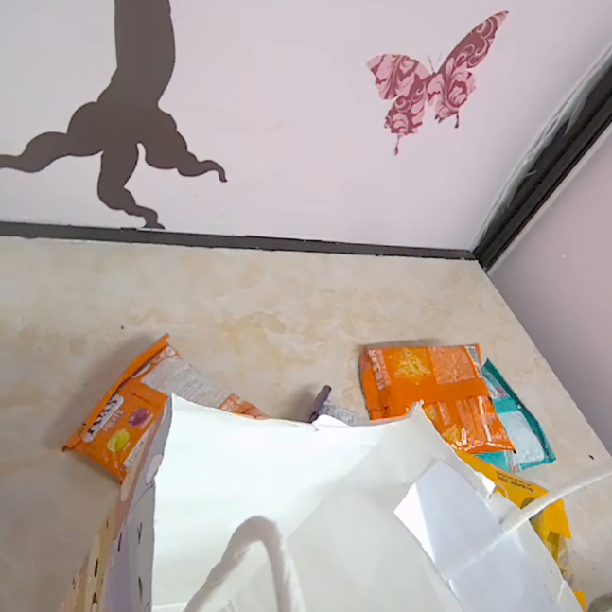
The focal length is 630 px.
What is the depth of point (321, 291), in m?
0.735
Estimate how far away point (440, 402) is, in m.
0.659
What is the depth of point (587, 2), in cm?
75.0
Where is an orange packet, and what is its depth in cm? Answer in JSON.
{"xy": [435, 376], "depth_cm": 67.7}
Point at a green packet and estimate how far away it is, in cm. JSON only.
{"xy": [530, 455], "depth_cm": 70.2}
